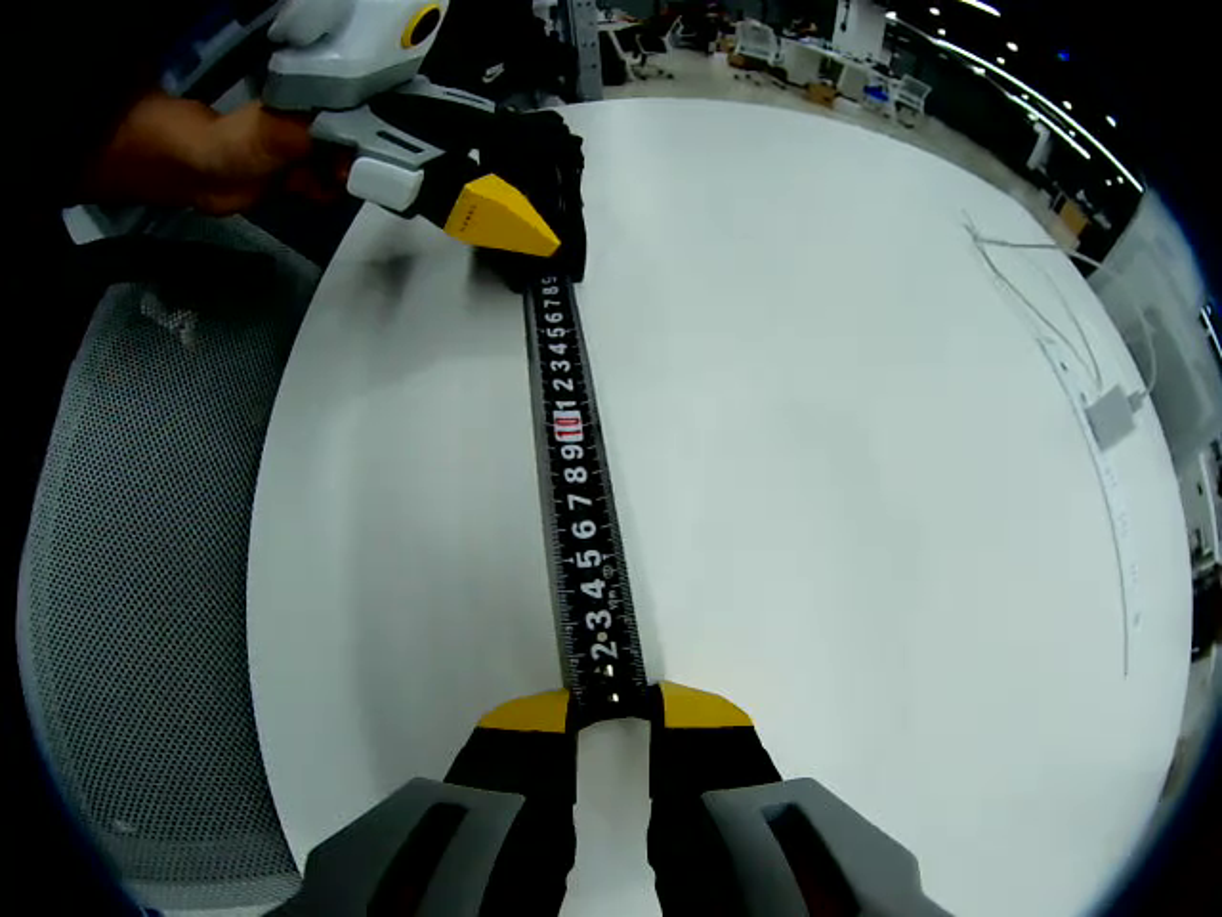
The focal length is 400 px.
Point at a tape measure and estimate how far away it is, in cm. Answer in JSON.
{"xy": [592, 591], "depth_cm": 11.5}
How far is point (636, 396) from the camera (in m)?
0.161
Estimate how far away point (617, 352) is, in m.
0.169
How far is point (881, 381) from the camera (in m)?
0.163
